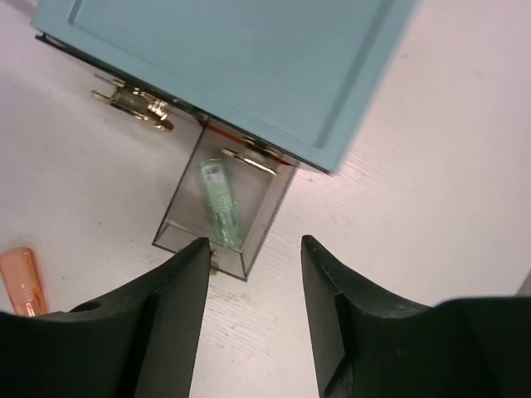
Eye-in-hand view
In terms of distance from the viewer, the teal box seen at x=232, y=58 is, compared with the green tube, closer.
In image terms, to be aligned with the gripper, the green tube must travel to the right.
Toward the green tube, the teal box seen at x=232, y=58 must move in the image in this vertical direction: down.
